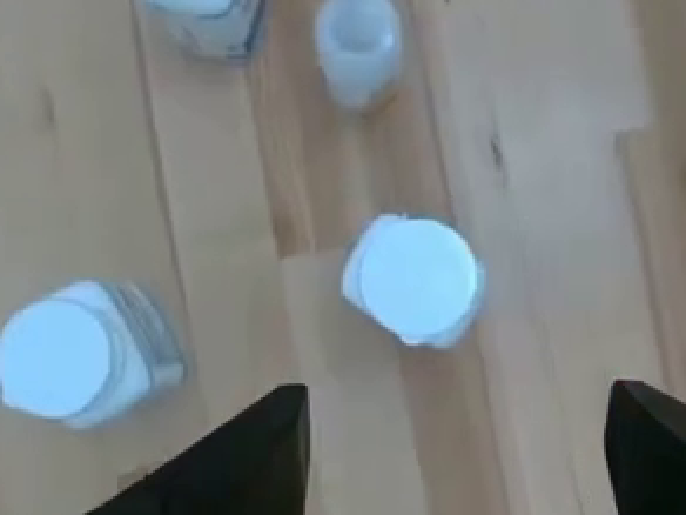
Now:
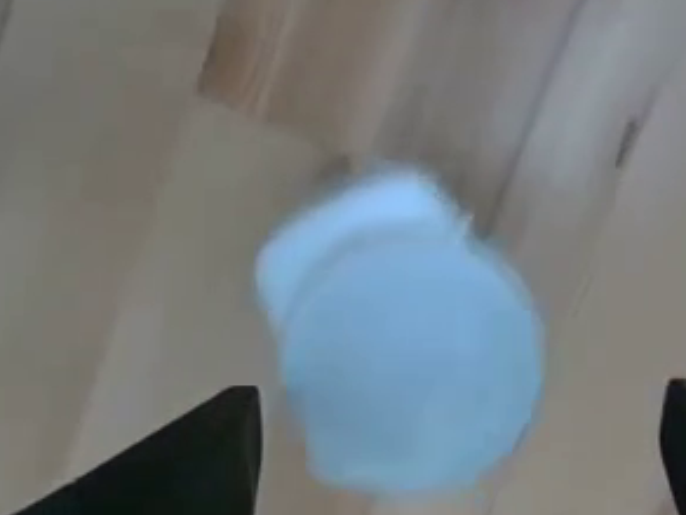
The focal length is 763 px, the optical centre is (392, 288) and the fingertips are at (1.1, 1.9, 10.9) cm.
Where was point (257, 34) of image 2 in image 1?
[292, 211]
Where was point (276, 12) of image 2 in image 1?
[295, 196]
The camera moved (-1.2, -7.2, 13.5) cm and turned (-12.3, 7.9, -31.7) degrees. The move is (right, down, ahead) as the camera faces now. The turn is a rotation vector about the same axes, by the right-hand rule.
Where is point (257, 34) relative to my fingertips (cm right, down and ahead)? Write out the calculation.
Match in image 1: (292, 211)
Lens distortion: small
Without the rotation = (292, 211) rotated by (12.3, -7.9, 31.7) degrees = (286, -32)
Disparity in y = -32 - 34 = -66 px
Pixels from centre = -32 - 288 = -320 px
Depth = (focal length · move down - pixels from centre · move ahead) / disparity = (763 · (-7.2) - (-320) · 13.5) / (-66) = (-5493.6 - (-4320)) / (-66) = -1173.6 / (-66) = 17.8 cm
Right of the camera = (x - centre x) · depth / focal length = (257 - 392) · 17.8 / 763 = -3.1 cm
Down from the camera = (y - centre y) · depth / focal length = (34 - 288) · 17.8 / 763 = -5.9 cm
From the fingertips = (right, down, depth) - fingertips = (-3.1, -5.9, 17.8) - (1.1, 1.9, 10.9) = (-4.2, -7.8, 6.9) cm
Is that point where the fingertips would close? no
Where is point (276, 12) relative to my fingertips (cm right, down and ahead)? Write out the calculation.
Match in image 1: (295, 196)
Lens distortion: small
Without the rotation = (295, 196) rotated by (12.3, -7.9, 31.7) degrees = (297, -44)
Disparity in y = -44 - 12 = -56 px
Pixels from centre = -44 - 288 = -332 px
Depth = (focal length · move down - pixels from centre · move ahead) / disparity = (763 · (-7.2) - (-332) · 13.5) / (-56) = (-5493.6 - (-4482)) / (-56) = -1011.6 / (-56) = 18.1 cm
Right of the camera = (x - centre x) · depth / focal length = (276 - 392) · 18.1 / 763 = -2.8 cm
Down from the camera = (y - centre y) · depth / focal length = (12 - 288) · 18.1 / 763 = -6.5 cm
From the fingertips = (right, down, depth) - fingertips = (-2.8, -6.5, 18.1) - (1.1, 1.9, 10.9) = (-3.9, -8.4, 7.2) cm
Is that point where the fingertips would close? no
